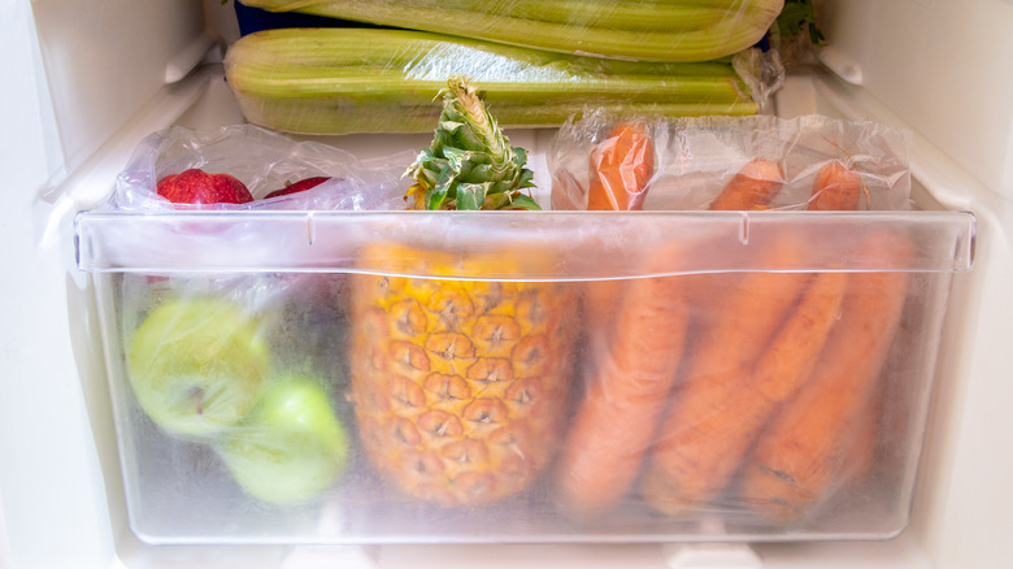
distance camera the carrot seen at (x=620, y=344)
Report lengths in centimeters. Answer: 59.4 centimeters.
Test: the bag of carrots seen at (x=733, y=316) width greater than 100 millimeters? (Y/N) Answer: Y.
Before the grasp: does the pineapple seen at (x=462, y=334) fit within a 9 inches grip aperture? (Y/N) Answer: Y.
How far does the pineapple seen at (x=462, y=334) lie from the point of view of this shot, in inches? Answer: 23.3 inches.
